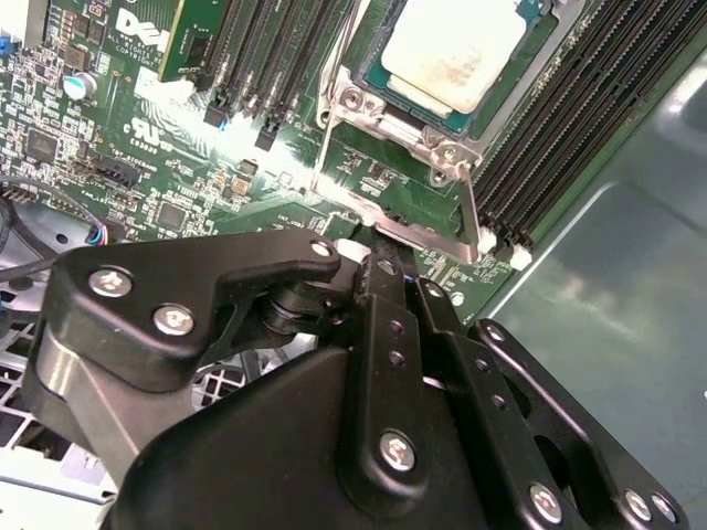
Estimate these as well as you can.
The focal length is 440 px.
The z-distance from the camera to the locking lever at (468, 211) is 18.9cm.
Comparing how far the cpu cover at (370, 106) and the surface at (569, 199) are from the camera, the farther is the surface at (569, 199).
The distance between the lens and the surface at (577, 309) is 18.1cm.
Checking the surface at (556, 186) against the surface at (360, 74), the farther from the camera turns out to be the surface at (556, 186).
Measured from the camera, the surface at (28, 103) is 17.4cm away.
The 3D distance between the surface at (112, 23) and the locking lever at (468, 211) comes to 15.7cm.
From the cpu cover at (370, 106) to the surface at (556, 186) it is 9.1cm.
